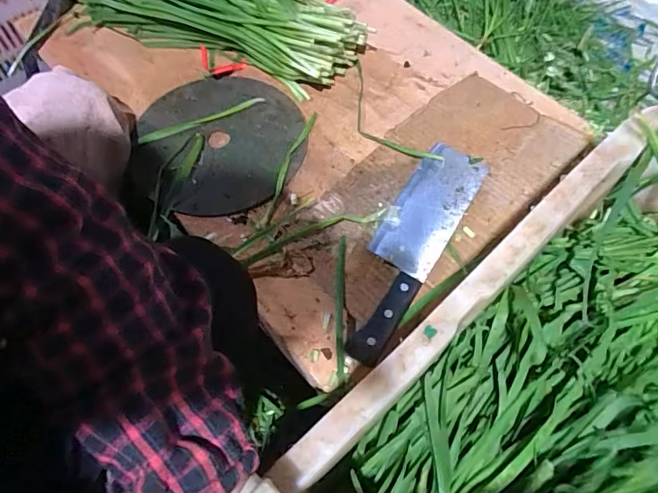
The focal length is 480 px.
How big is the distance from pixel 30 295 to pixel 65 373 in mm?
44

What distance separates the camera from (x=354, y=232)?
0.509 m

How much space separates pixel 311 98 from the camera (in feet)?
1.971

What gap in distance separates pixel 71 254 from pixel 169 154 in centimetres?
33.2

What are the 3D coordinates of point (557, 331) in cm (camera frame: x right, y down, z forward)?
(21.3, 7.9, 44.7)

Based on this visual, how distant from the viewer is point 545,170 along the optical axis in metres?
0.543

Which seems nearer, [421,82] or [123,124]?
[123,124]

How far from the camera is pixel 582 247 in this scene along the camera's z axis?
19.29 inches

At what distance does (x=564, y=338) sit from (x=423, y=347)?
0.552ft

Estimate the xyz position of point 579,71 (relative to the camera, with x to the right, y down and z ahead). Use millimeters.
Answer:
(469, -328, 895)

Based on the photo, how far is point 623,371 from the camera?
43.0 cm

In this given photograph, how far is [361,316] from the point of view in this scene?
46.2 cm

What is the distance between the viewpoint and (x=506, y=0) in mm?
827

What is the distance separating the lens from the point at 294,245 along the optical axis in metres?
0.499

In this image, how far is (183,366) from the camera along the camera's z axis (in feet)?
0.877

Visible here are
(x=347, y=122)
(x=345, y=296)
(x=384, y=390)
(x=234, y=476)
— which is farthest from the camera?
(x=347, y=122)

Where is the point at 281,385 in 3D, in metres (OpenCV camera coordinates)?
(-0.064, 0.187, 0.645)

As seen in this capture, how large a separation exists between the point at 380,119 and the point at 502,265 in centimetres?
27.7

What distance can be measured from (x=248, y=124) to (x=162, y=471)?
43.1 centimetres

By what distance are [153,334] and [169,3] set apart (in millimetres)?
524

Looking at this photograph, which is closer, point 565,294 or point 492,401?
point 492,401

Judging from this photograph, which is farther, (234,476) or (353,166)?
(353,166)

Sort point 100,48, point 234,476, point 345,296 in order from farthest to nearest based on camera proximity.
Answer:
point 100,48
point 345,296
point 234,476
